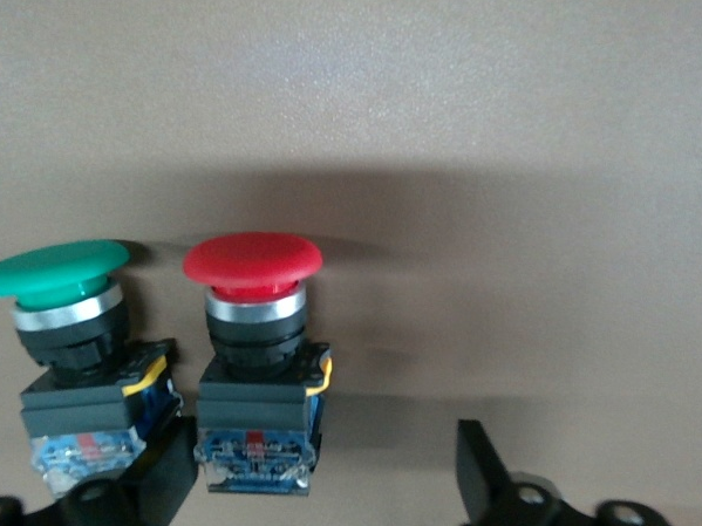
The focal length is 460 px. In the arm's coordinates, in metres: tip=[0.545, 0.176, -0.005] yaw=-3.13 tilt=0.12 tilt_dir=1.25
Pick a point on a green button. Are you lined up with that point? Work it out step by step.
Green button: pixel (58, 275)
Going straight down, the gripper lands at: (332, 428)
Error right in the image ≈ -0.070 m
Error up in the image ≈ 0.066 m
Image right, in the arm's axes = (cos(yaw), sin(yaw)) = (cos(-3.13), sin(-3.13)) = (-1.000, -0.012)
Image up, in the arm's axes = (-sin(yaw), cos(yaw)) = (0.012, -1.000)
Move = error right · image right + error up · image up = -0.070 · (-1.000, -0.012) + 0.066 · (0.012, -1.000) = (0.071, -0.065) m
Target = tip + move = (0.545, 0.176) + (0.071, -0.065) = (0.616, 0.111) m
Distance to move = √(0.071² + (-0.065)²) = 0.096 m
Lined up (within 0.02 m)? 0.096 ≥ 0.02, so no
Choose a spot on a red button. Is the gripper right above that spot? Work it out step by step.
Red button: pixel (253, 265)
Going straight down, the gripper lands at: (332, 428)
Error right in the image ≈ -0.016 m
Error up in the image ≈ 0.068 m
Image right, in the arm's axes = (cos(yaw), sin(yaw)) = (cos(-3.13), sin(-3.13)) = (-1.000, -0.012)
Image up, in the arm's axes = (-sin(yaw), cos(yaw)) = (0.012, -1.000)
Move = error right · image right + error up · image up = -0.016 · (-1.000, -0.012) + 0.068 · (0.012, -1.000) = (0.017, -0.068) m
Target = tip + move = (0.545, 0.176) + (0.017, -0.068) = (0.562, 0.108) m
Distance to move = √(0.017² + (-0.068)²) = 0.070 m
Lined up (within 0.02 m)? 0.070 ≥ 0.02, so no
